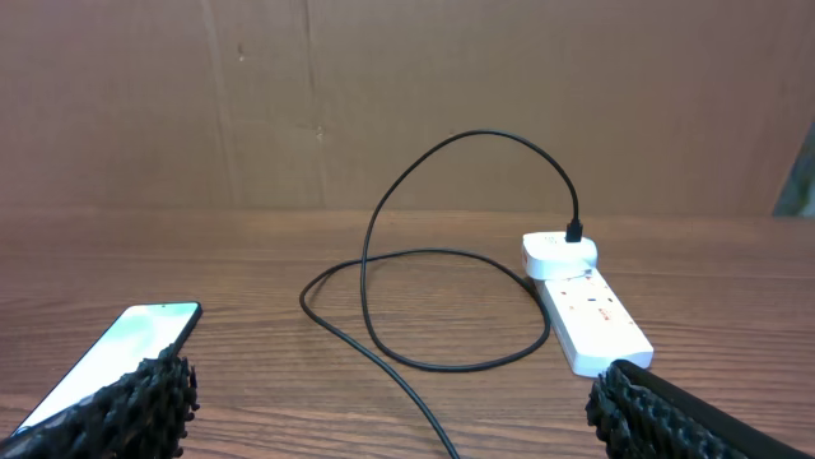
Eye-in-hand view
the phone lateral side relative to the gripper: Left
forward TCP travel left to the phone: 23.5 centimetres
